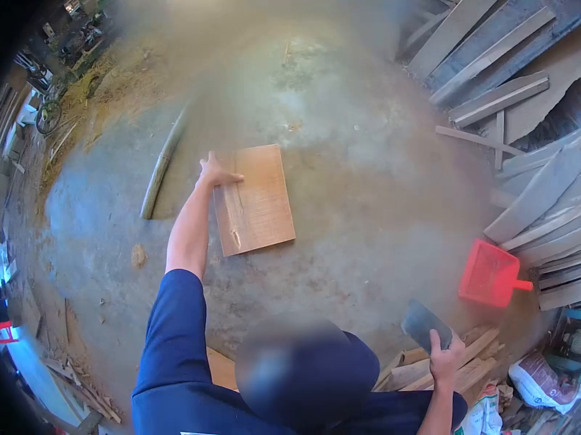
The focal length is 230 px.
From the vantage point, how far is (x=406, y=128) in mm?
732

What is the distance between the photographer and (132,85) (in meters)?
0.656

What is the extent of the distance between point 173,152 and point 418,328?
879mm

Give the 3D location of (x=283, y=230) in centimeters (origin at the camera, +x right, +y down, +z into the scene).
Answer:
(-1.9, 3.5, 62.3)

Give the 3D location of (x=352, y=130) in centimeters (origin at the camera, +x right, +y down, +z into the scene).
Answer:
(20.5, -30.2, 70.8)

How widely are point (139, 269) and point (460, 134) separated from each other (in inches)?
54.49

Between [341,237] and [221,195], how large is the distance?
15.11 inches

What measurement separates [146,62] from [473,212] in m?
1.568

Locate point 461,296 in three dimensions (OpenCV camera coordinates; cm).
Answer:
(70.0, 33.4, 68.6)

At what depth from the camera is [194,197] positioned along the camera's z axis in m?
0.427

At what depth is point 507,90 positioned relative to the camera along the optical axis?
464 mm

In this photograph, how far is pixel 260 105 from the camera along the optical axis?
698 millimetres

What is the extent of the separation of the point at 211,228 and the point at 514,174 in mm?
1303

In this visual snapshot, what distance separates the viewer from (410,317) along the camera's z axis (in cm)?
42.2

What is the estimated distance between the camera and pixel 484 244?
0.674 meters

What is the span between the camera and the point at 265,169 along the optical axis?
640 millimetres

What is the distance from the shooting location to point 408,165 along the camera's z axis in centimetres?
72.3

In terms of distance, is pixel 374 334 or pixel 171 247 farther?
pixel 374 334

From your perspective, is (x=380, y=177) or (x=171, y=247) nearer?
(x=171, y=247)

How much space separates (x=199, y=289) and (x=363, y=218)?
54.8cm
